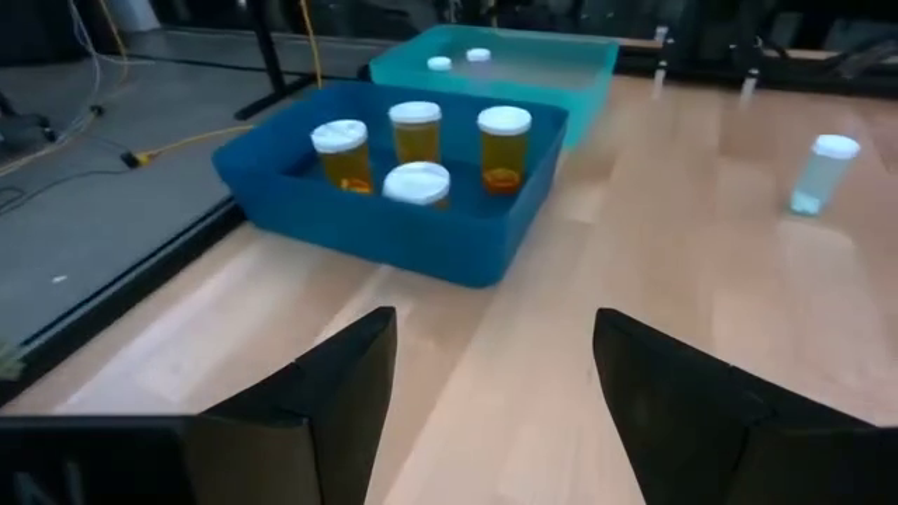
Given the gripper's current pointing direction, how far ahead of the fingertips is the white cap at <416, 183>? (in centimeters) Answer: Approximately 21.4 cm.
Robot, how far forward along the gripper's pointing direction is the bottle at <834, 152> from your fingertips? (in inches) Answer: Close to 9.9 in.
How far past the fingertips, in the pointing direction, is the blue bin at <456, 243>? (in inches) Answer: 7.4 in forward.
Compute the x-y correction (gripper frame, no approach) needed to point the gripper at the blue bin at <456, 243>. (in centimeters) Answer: Move 0.8 cm to the left and 3.8 cm down.
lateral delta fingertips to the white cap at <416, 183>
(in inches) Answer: Estimate: 1.4 in to the left.
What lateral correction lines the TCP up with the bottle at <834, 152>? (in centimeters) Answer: Should be 27.8 cm to the right.
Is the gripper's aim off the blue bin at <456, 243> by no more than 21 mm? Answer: No.
